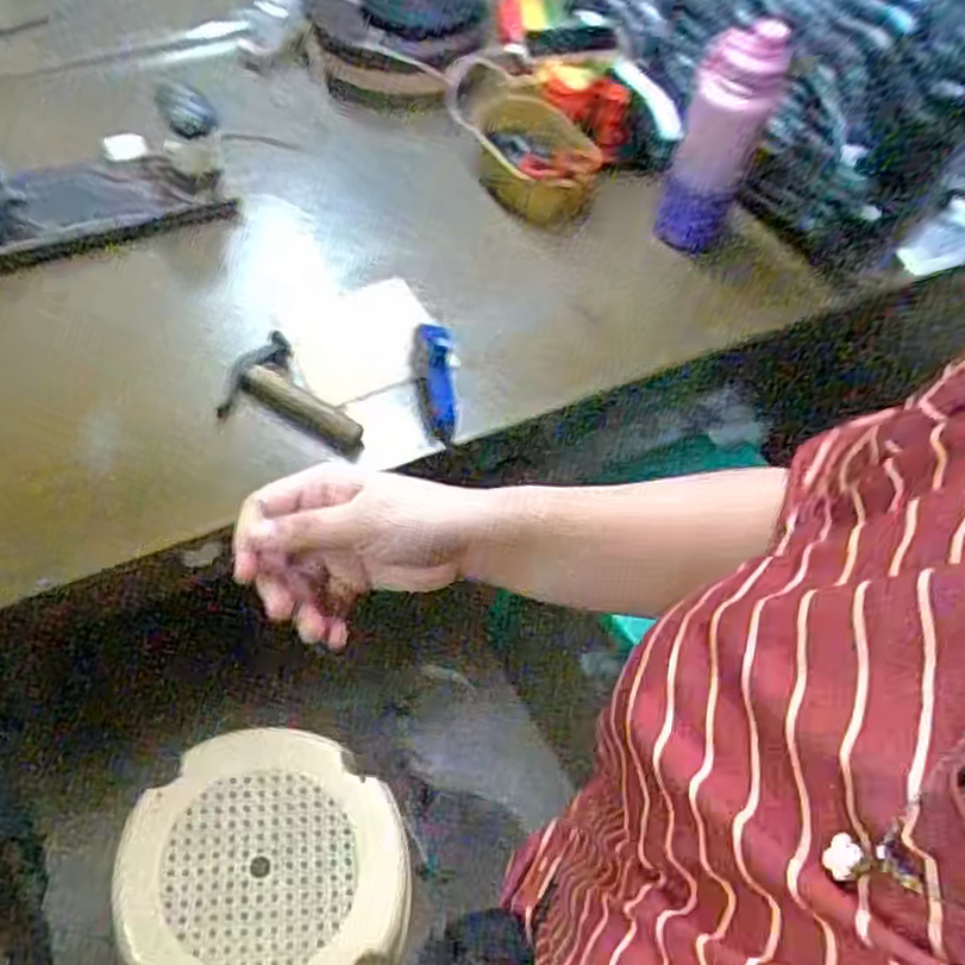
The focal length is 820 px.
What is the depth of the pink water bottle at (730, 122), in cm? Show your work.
Opposite edges: (768, 19), (667, 245)
Physical size ~ 29.6 cm
Size in the image = sqrt((768 - 667)**2 + (245 - 19)**2) = 248 px
Distance from the camera = focal length * physical size / size in the image = 820 * 29.6 / 248 = 97.9 cm
